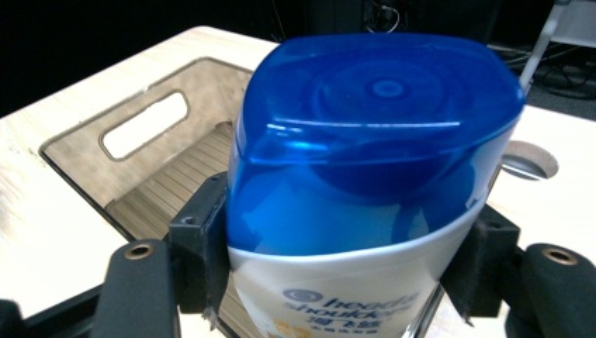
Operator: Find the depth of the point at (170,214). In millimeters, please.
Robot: 258 mm
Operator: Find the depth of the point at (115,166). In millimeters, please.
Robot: 263 mm
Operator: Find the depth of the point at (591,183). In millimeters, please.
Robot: 235 mm
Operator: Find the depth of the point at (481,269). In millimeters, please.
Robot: 70 mm
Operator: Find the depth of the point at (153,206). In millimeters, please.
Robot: 267 mm
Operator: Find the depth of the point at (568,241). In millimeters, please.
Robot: 206 mm
